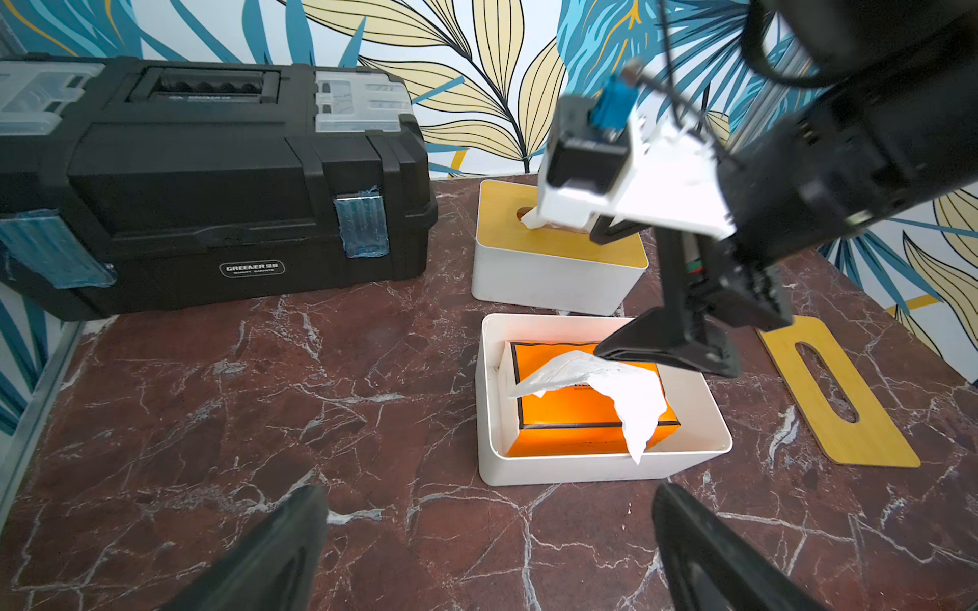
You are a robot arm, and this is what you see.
Question: Is the open white tissue box located at column 555, row 471 rightward of where the gripper currently is?
Answer: Yes

Question: how far in front of the tool tip is the open white tissue box located at column 555, row 471, along the approach
Answer: 151 mm in the pointing direction.

